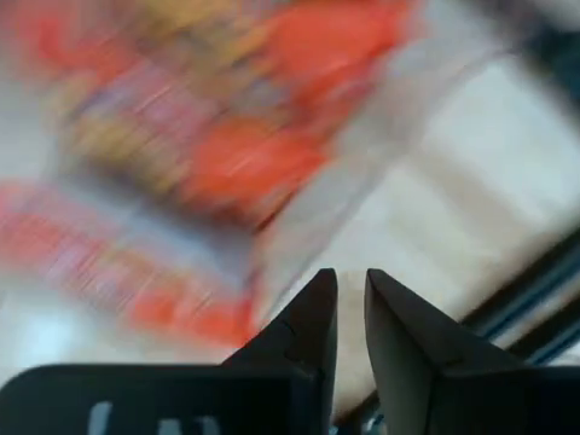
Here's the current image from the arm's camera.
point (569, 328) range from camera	30.0 cm
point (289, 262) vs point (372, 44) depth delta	7.3 cm
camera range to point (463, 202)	27.4 cm
